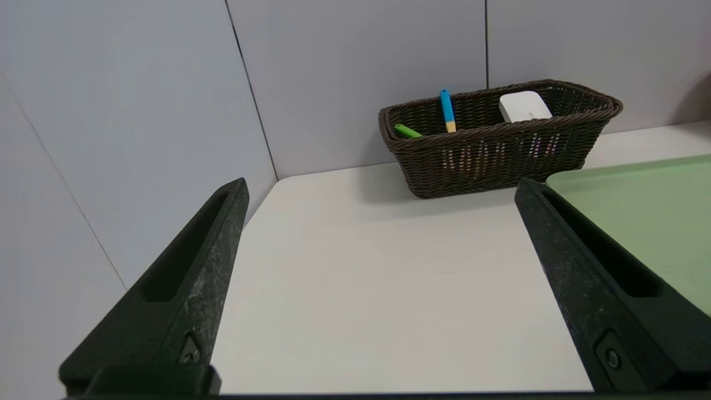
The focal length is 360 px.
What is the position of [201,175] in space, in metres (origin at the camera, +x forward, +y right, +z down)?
(0.469, -0.198, -0.029)

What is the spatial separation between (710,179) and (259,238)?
55.8 centimetres

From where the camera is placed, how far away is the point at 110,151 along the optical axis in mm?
329

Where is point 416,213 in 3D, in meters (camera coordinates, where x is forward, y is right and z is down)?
(0.478, 0.086, 0.021)

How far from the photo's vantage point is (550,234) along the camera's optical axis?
9.8cm

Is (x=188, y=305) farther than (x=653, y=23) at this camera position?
No

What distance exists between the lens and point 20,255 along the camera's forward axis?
0.25 meters

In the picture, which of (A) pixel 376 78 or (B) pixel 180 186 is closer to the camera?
(B) pixel 180 186

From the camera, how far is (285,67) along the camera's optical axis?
2.032 feet

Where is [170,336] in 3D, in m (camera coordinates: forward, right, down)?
(0.066, -0.034, 0.026)

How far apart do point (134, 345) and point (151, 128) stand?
0.38 metres

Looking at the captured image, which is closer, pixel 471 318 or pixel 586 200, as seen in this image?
pixel 471 318

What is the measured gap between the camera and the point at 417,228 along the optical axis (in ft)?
1.47

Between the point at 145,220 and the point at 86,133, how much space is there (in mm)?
100

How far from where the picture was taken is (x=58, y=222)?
0.28 m

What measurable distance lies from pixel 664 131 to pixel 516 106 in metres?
0.25

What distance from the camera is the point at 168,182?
1.320ft

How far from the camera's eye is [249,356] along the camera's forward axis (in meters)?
0.32

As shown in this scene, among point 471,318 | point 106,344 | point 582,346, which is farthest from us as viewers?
point 471,318

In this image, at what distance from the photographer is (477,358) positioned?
0.896 feet

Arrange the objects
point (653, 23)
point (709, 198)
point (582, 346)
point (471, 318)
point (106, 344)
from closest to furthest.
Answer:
point (106, 344)
point (582, 346)
point (471, 318)
point (709, 198)
point (653, 23)

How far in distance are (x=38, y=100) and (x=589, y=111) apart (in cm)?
54.1

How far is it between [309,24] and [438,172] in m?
0.33
